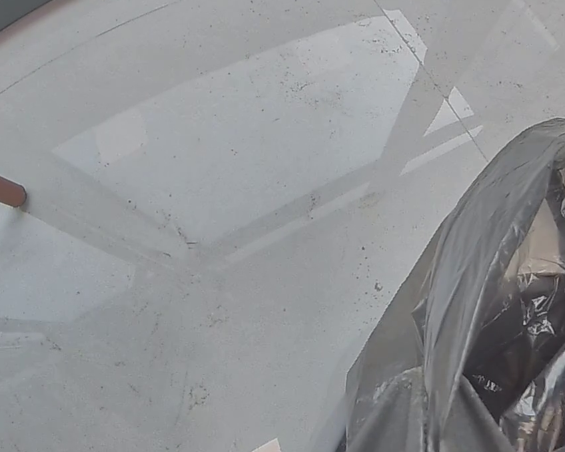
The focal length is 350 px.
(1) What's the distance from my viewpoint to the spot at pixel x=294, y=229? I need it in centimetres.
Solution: approx. 39.3 centimetres
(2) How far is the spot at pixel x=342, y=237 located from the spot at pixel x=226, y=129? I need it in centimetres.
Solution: approx. 19.2 centimetres
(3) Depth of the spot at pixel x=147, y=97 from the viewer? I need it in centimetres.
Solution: approx. 44.7 centimetres
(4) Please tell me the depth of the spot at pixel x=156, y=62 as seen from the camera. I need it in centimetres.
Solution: approx. 45.9 centimetres
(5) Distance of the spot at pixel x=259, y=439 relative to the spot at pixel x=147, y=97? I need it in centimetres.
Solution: approx. 41.9 centimetres
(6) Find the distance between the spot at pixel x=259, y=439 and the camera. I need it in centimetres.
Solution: approx. 35.1 centimetres
